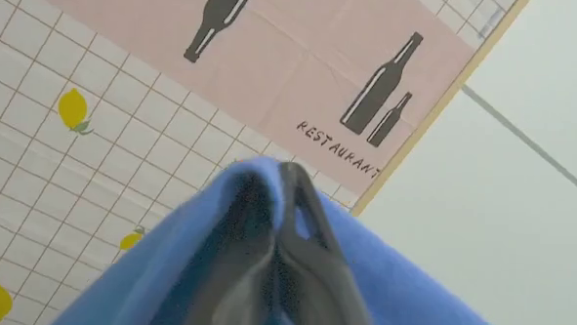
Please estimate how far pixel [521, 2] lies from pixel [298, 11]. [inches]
14.5 in
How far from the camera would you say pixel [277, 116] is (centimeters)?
74.4 cm
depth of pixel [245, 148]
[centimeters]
74.7 cm
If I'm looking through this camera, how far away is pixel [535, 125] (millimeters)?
1117 mm
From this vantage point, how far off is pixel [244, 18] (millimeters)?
670 mm
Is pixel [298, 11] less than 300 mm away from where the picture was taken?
no
